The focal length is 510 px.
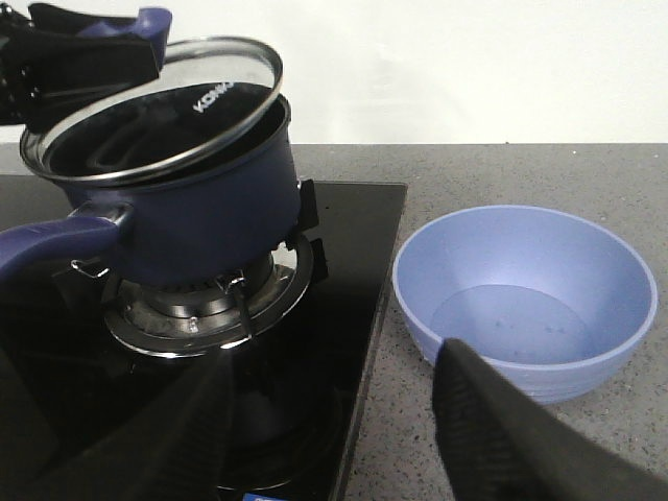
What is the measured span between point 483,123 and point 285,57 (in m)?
0.243

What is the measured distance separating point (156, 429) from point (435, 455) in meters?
0.257

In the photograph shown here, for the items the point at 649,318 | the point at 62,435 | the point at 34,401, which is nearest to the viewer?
the point at 649,318

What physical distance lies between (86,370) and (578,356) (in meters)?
0.344

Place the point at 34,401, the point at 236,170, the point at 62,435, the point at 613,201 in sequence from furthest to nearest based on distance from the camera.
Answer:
1. the point at 613,201
2. the point at 34,401
3. the point at 62,435
4. the point at 236,170

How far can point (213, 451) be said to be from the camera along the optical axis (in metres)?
0.097

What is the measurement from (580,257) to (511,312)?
2.41 inches

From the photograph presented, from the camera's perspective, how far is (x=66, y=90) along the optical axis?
286mm

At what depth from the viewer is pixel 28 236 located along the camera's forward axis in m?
0.256

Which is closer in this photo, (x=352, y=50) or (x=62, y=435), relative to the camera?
(x=62, y=435)

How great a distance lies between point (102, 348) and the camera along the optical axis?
1.305 feet

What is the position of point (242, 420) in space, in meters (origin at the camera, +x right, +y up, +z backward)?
(-0.062, -0.117, -0.332)

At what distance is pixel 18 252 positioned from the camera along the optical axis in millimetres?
246

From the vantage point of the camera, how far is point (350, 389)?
34.1cm

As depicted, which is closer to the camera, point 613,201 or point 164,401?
point 164,401

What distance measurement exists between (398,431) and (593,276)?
0.160 m

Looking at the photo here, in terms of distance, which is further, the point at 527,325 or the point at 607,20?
the point at 607,20

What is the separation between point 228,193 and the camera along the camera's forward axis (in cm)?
31.9

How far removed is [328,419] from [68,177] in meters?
0.213

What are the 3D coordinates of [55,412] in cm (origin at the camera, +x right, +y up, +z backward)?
(-19.3, -11.9, -35.3)

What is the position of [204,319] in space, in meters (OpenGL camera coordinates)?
(-0.103, -0.062, -0.393)

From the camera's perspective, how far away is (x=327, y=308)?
1.333ft

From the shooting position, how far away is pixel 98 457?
71 millimetres
